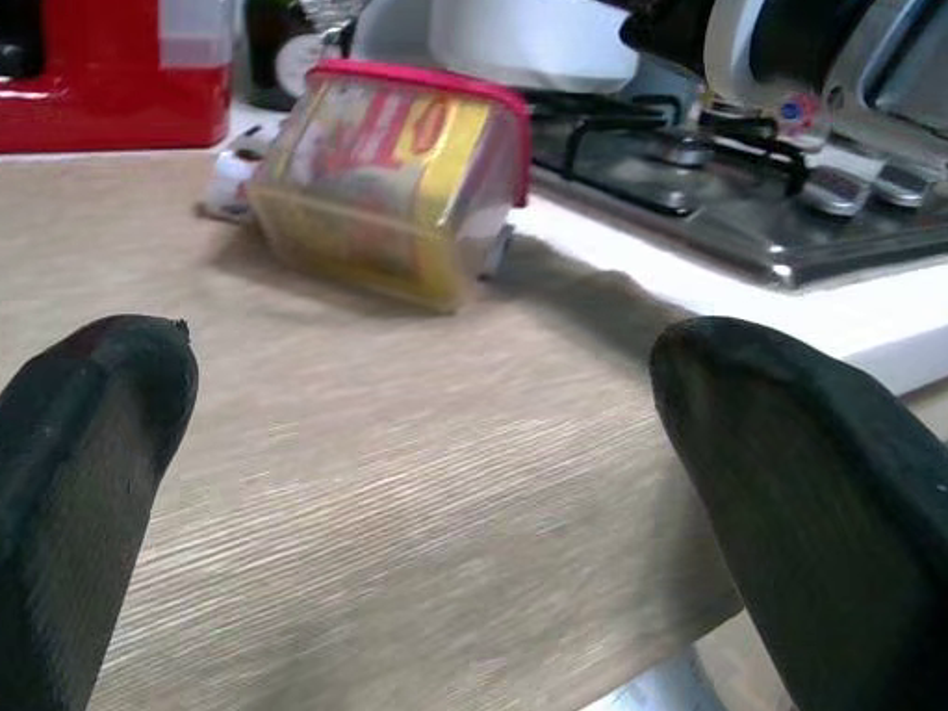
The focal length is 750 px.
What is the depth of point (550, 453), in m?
0.209
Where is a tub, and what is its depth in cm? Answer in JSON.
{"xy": [388, 188], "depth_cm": 26.1}
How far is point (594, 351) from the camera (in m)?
0.260
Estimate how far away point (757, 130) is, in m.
0.590
